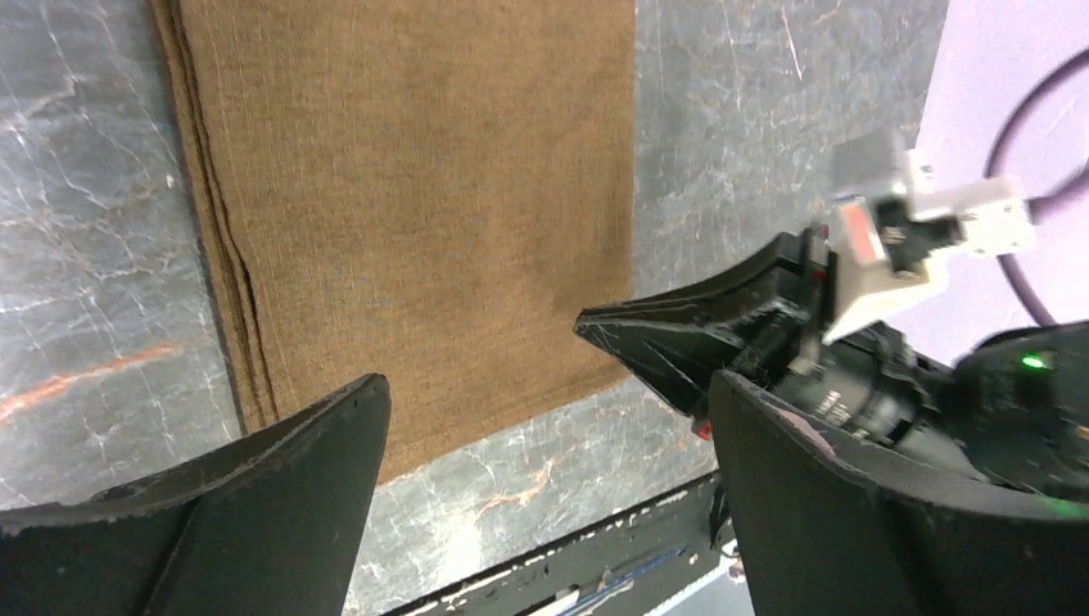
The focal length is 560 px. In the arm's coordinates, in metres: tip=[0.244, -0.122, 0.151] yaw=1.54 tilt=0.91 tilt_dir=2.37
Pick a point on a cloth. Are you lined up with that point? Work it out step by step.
Cloth: pixel (410, 128)
Spot straight below the gripper: (342, 291)
Gap right in the picture ≈ 0.039 m
Gap up in the picture ≈ 0.072 m
Picture right, in the arm's axes = (cos(yaw), sin(yaw)) = (cos(1.54), sin(1.54)) = (0.031, 1.000)
Picture up, in the arm's axes = (-sin(yaw), cos(yaw)) = (-1.000, 0.031)
Move = gap right * picture right + gap up * picture up = 0.039 * (0.031, 1.000) + 0.072 * (-1.000, 0.031) = (-0.071, 0.041) m
Target = tip + move = (0.244, -0.122) + (-0.071, 0.041) = (0.173, -0.081) m
Length of the move = sqrt((-0.071)^2 + 0.041^2) = 0.082 m
Lined up (within 0.02 m)? 0.082 >= 0.02, so no
